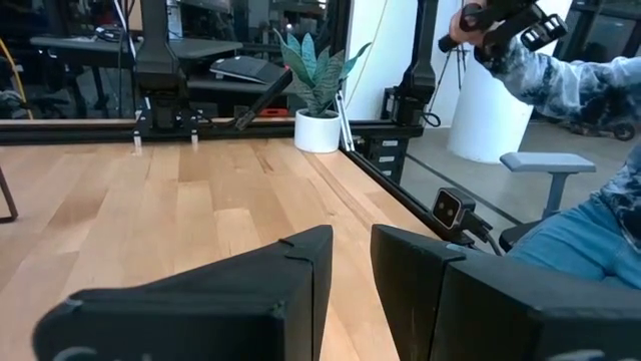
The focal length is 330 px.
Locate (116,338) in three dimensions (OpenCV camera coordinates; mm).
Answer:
(-24, 18, 38)

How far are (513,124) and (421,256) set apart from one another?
10.569 ft

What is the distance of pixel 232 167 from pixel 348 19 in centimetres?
41.9

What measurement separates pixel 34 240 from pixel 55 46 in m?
0.851

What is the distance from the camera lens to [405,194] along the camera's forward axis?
549mm

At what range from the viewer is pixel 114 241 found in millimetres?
366

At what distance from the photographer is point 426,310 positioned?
68 mm

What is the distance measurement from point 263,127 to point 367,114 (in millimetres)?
2918

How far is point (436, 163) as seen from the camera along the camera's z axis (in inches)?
117.78

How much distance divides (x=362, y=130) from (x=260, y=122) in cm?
26.0

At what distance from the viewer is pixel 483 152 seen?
9.706 feet

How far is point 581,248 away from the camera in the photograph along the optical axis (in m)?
0.499

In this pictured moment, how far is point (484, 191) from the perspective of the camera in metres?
2.555

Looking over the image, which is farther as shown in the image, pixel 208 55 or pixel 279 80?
pixel 208 55

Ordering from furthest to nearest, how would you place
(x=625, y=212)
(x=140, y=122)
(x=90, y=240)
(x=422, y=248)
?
(x=140, y=122) → (x=625, y=212) → (x=90, y=240) → (x=422, y=248)

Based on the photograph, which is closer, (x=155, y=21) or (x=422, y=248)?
(x=422, y=248)

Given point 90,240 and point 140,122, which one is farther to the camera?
point 140,122

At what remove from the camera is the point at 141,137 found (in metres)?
0.642

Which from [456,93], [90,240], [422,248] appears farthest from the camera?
[456,93]

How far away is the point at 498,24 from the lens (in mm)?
515

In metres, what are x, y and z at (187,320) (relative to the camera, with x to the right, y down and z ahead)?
(-0.016, 0.016, 0.037)

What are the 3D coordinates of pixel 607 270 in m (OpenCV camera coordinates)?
(0.428, 0.129, 0.483)

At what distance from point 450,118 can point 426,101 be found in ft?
9.373
